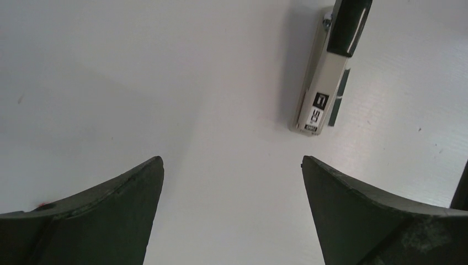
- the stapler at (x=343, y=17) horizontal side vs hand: right
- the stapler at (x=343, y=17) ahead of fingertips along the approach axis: 14.0 centimeters
